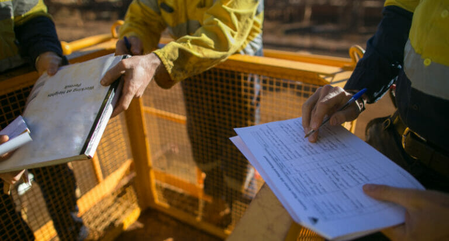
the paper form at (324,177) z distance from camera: 55.7 centimetres
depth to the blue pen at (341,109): 68.3 centimetres
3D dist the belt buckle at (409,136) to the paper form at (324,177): 22.1 centimetres
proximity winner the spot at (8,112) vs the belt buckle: the belt buckle
